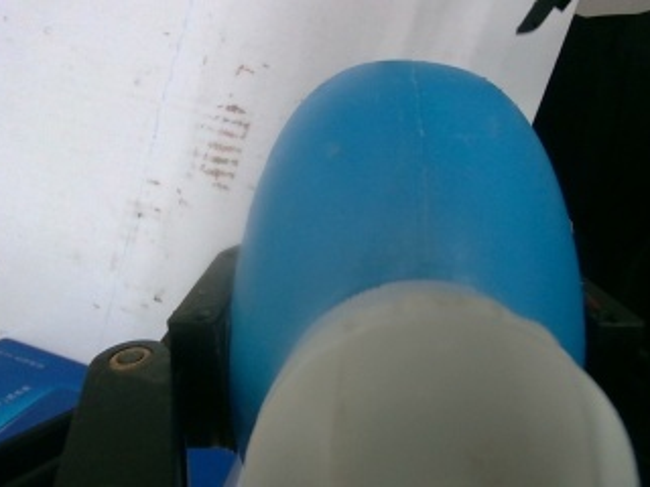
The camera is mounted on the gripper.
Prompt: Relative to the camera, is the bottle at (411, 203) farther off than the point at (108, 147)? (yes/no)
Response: No

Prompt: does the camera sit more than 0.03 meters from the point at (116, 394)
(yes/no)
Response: Yes

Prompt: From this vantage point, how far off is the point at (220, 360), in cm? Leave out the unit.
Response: 8.6

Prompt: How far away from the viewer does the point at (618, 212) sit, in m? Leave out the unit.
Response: 0.432

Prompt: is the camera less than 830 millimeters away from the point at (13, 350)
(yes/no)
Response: Yes

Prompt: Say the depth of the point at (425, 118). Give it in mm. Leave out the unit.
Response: 85

